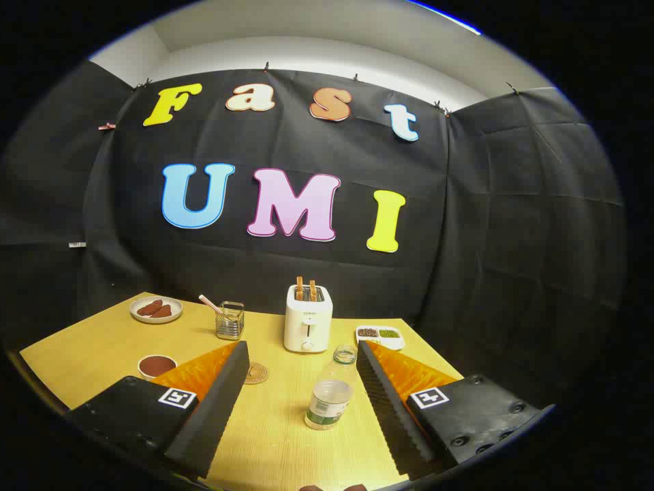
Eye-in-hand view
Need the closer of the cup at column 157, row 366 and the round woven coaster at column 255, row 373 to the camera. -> The cup at column 157, row 366 and the round woven coaster at column 255, row 373 differ in depth, and the closer of them is the cup.
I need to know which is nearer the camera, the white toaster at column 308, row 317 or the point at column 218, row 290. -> Looking at the white toaster at column 308, row 317 and the point at column 218, row 290, what sits nearer the lens is the white toaster at column 308, row 317.
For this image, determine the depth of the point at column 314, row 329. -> From the lens, the point at column 314, row 329 is about 51.7 cm away.
